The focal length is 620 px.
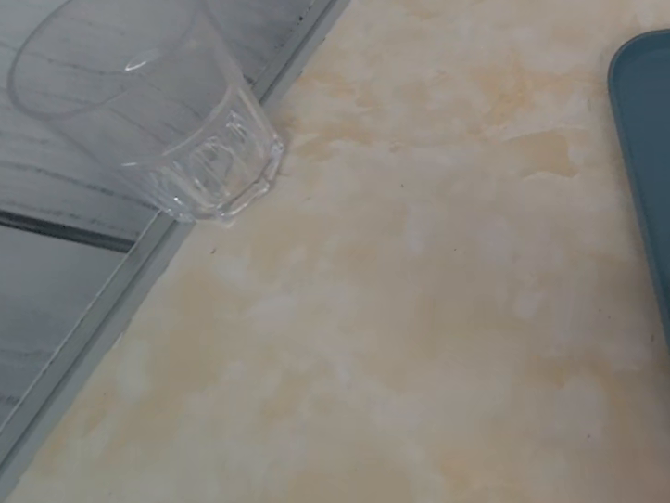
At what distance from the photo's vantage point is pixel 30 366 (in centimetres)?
39.1

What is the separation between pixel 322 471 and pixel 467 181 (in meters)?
0.14

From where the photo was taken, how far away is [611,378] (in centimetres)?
25.4

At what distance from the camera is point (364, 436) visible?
0.908 ft

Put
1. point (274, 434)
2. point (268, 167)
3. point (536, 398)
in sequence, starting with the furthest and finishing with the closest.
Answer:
point (268, 167) → point (274, 434) → point (536, 398)

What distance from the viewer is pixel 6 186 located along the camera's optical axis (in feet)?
1.13

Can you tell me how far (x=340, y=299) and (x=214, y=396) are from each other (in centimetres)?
6.4

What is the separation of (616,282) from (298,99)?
199 millimetres

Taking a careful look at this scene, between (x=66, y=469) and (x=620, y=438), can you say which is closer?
(x=620, y=438)

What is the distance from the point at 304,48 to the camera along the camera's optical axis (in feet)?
1.26

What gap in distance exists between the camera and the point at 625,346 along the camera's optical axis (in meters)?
0.26

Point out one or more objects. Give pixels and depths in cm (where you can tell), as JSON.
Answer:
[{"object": "table", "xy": [423, 263], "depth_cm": 30.1}, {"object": "clear tumbler", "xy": [145, 91]}]

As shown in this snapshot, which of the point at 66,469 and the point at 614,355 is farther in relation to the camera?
the point at 66,469

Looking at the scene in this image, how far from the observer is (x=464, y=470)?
0.26 m

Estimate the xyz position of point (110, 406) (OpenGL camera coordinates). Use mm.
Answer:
(-89, -59, -316)

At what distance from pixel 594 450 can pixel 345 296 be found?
127 millimetres

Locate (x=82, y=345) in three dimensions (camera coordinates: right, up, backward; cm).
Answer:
(-11.8, -4.0, -36.5)

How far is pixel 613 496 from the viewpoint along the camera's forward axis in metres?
0.24
